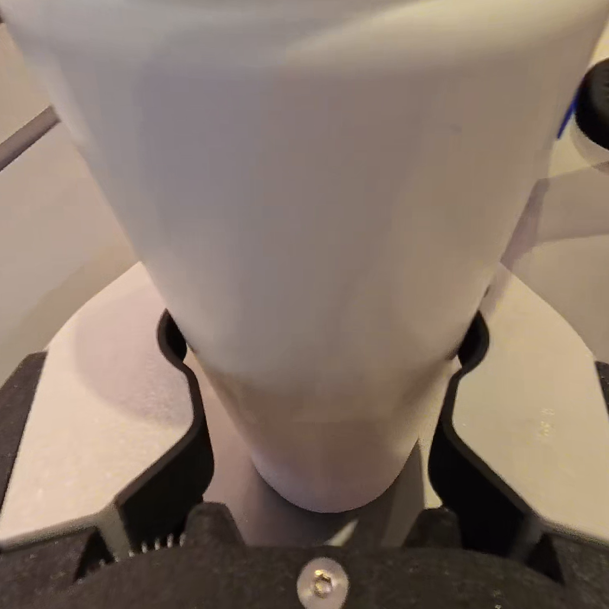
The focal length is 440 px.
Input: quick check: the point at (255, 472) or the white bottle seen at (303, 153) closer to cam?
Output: The white bottle seen at (303, 153) is closer.
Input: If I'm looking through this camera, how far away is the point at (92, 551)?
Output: Estimated at 6.1 cm.
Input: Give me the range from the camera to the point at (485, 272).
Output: Around 7.3 cm.
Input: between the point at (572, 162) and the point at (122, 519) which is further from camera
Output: The point at (572, 162) lies farther out.
